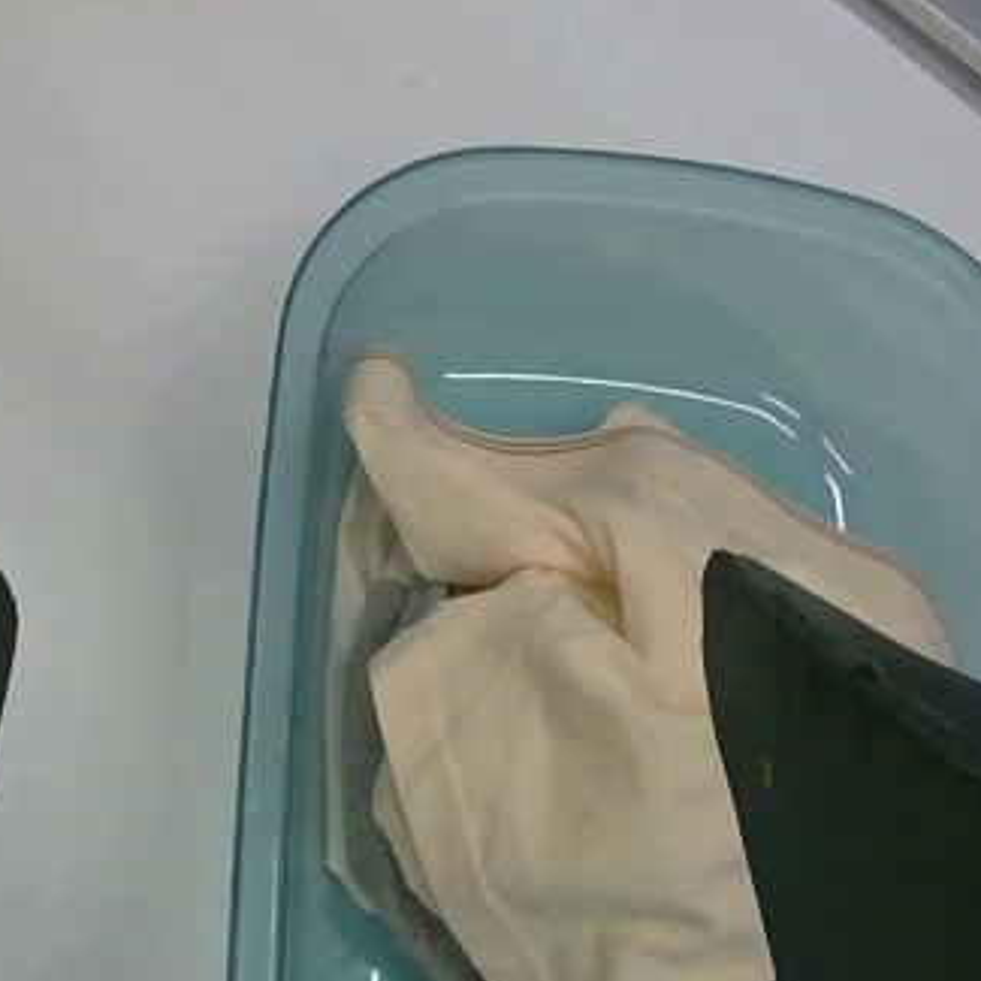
Operator: After the gripper moves 5.9 centimetres in its pointing direction, are the fingertips beyond the point level with the white cloth located at [553, 801]? (Y/N)
Robot: Y
Operator: Versus the teal plastic basin located at [828, 342], is the white cloth located at [553, 801] further right or further left in the image?
Robot: left
Operator: To put the teal plastic basin located at [828, 342] at the white cloth located at [553, 801], which way in the frame must it move? Answer with up or down.
Robot: down
